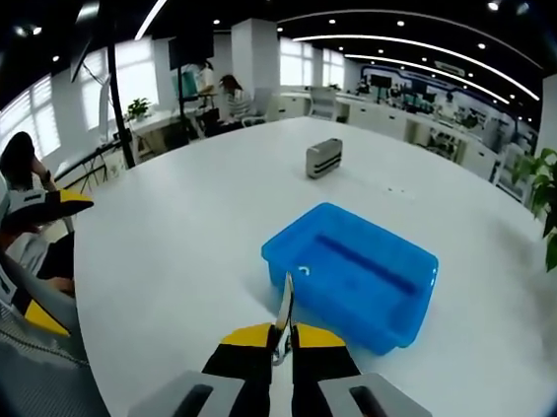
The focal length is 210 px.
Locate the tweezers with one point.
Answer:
[285,305]

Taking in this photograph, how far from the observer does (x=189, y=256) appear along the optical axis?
0.860 ft

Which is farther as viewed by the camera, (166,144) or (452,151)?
(452,151)

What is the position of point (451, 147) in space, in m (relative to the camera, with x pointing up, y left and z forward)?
(1.291, -3.388, 2.948)

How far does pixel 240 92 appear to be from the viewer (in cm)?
197.2

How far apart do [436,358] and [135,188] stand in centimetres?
65.6

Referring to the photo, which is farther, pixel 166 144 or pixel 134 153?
pixel 166 144

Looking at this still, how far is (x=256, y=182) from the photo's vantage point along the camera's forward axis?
16.94 inches

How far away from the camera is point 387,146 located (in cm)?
69.8

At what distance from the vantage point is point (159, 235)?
0.980ft

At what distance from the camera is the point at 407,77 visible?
4153 millimetres

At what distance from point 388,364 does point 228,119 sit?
2.463 metres

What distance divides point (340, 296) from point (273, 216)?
6.68 inches

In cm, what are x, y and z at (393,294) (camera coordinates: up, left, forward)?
(-9.9, -13.6, 20.4)

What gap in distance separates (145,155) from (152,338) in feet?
11.783

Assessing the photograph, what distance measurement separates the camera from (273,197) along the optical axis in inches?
15.04

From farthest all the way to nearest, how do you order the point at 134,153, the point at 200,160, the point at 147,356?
the point at 134,153 → the point at 200,160 → the point at 147,356

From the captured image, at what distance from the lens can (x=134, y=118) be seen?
2.236 meters
